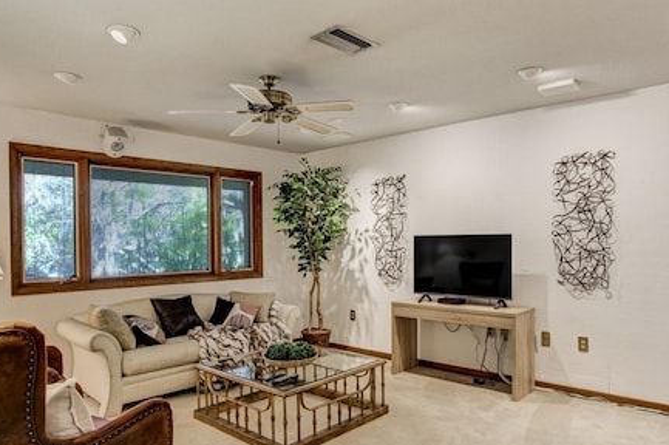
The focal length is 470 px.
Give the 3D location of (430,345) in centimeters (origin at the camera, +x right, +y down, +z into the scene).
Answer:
(102, 130, 492)

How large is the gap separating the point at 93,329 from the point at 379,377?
8.45 feet

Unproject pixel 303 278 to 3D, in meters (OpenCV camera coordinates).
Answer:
(-0.41, 0.76, 6.32)

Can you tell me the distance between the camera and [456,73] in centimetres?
333

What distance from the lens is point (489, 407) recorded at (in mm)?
3670

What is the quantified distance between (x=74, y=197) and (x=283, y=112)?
8.21ft

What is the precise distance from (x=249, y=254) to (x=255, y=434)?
2992 mm

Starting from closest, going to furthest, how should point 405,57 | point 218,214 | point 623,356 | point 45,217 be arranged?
1. point 405,57
2. point 623,356
3. point 45,217
4. point 218,214

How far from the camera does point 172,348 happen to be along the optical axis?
401 centimetres

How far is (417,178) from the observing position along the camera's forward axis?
5.09m

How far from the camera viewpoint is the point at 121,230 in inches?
191

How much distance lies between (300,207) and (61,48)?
119 inches

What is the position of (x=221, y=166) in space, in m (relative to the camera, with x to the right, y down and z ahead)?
(-1.31, -0.65, 5.59)

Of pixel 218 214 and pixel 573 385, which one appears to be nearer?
pixel 573 385

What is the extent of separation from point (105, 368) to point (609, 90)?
4.47 m

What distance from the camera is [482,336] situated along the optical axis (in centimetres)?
451

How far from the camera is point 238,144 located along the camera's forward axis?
572 cm

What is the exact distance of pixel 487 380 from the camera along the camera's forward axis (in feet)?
14.3

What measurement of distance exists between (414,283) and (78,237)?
3279 millimetres

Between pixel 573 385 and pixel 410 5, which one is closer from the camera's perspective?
pixel 410 5

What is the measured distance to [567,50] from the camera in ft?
9.61

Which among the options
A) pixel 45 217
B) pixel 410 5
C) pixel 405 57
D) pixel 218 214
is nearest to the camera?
pixel 410 5

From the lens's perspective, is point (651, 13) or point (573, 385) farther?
point (573, 385)
